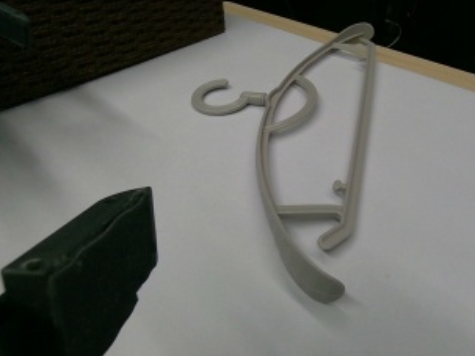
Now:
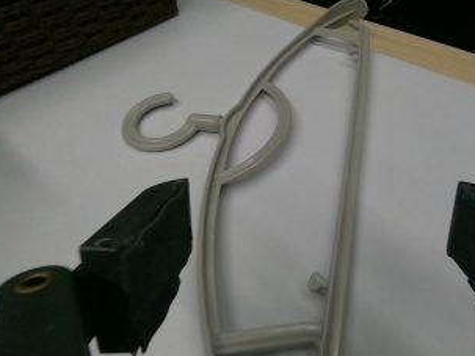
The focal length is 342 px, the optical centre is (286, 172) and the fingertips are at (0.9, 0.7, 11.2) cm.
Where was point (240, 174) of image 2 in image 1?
[281, 127]
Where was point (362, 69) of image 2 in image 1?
[369, 71]
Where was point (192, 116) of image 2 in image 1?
[244, 93]
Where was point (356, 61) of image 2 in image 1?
[365, 67]
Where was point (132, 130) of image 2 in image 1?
[199, 101]
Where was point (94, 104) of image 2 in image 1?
[168, 85]
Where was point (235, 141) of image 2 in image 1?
[277, 110]
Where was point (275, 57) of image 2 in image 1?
[304, 59]
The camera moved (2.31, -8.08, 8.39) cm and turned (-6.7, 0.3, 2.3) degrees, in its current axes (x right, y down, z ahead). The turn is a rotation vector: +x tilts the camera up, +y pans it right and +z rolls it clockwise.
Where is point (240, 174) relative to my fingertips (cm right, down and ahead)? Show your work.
Match in image 1: (281, 127)
Lens distortion: small
Corrected for the turn = (281, 127) rotated by (6.7, -0.3, -2.3) degrees = (276, 86)
Shift in y = 86 - 174 = -88 px
Pixels from centre = 86 - 172 = -86 px
Depth = (focal length * move down - pixels from centre * move ahead) / shift = (342 * (-8.08) - (-86) * 8.39) / (-88) = (-2763.36 - (-721.54)) / (-88) = -2041.82 / (-88) = 23.2 cm
Right of the camera = (x - centre x) * depth / focal length = (240 - 286) * 23.2 / 342 = -3.1 cm
Down from the camera = (y - centre y) * depth / focal length = (174 - 172) * 23.2 / 342 = 0.1 cm
Offset = (right, down, depth) - fingertips = (-3.1, 0.1, 23.2) - (0.9, 0.7, 11.2) = (-4.0, -0.6, 12.0) cm
Between the fingers? no
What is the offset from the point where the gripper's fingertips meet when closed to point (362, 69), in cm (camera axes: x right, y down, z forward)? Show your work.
Match in image 1: (369, 71)
Lens distortion: small
Corrected for the turn = (369, 71) rotated by (6.7, -0.3, -2.3) degrees = (366, 22)
Shift in y = 22 - 69 = -47 px
Pixels from centre = 22 - 172 = -150 px
Depth = (focal length * move down - pixels from centre * move ahead) / shift = (342 * (-8.08) - (-150) * 8.39) / (-47) = (-2763.36 - (-1258.5)) / (-47) = -1504.86 / (-47) = 32.0 cm
Right of the camera = (x - centre x) * depth / focal length = (362 - 286) * 32.0 / 342 = 7.1 cm
Down from the camera = (y - centre y) * depth / focal length = (69 - 172) * 32.0 / 342 = -9.6 cm
Offset = (right, down, depth) - fingertips = (7.1, -9.6, 32.0) - (0.9, 0.7, 11.2) = (6.2, -10.3, 20.8) cm
Between the fingers? no
